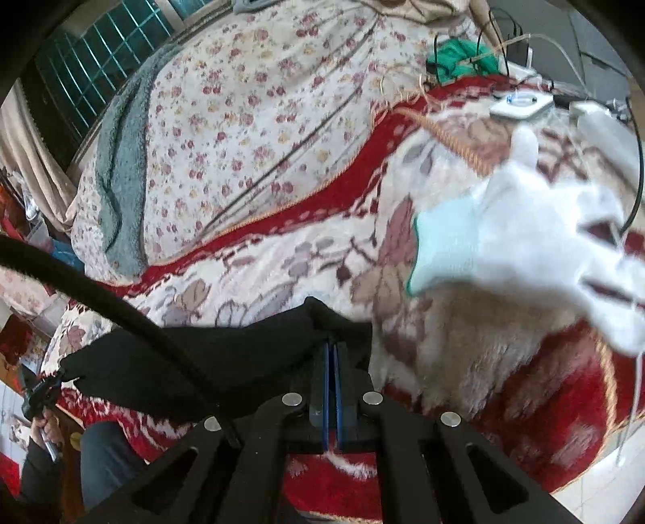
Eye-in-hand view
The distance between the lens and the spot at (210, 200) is 20.5 in.
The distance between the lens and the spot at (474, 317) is 4.8 in.
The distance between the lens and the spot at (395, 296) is 8.9 in.
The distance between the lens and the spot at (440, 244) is 6.1 in.
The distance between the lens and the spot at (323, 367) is 4.0 in.
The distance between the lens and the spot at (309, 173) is 18.4 in.
